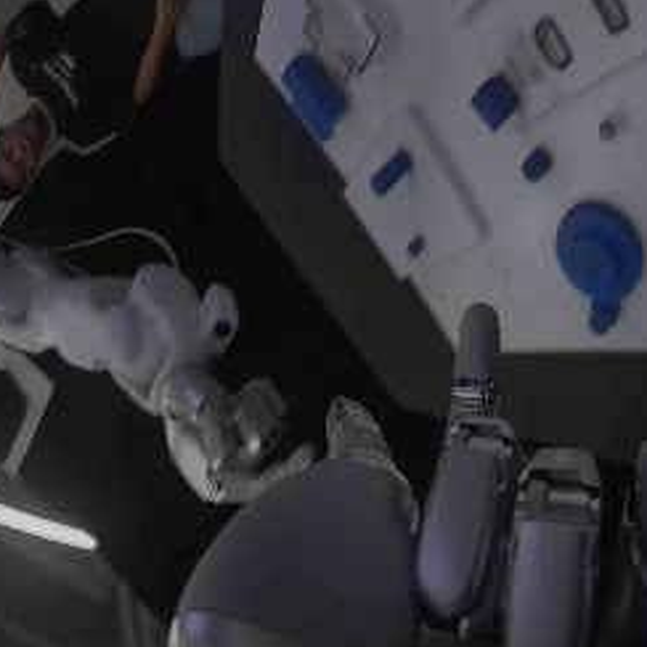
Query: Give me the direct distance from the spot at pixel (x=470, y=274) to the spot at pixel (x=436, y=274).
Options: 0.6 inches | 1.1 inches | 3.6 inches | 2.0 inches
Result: 2.0 inches
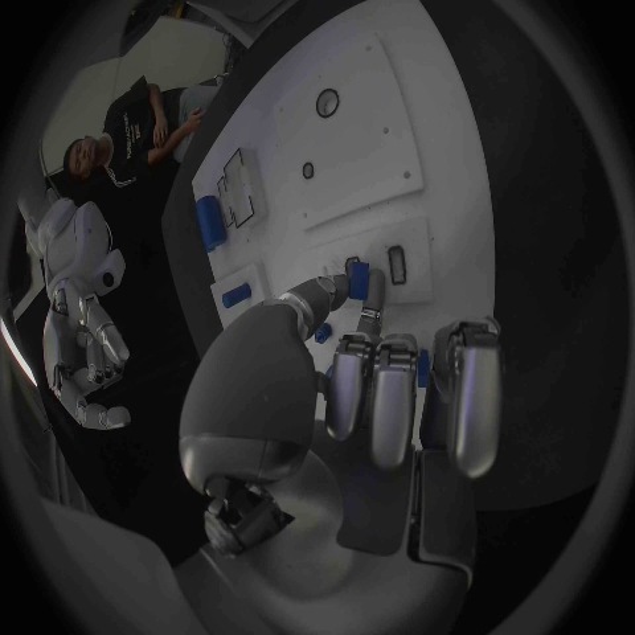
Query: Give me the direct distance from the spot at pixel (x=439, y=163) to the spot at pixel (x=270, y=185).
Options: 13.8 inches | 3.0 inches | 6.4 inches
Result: 6.4 inches
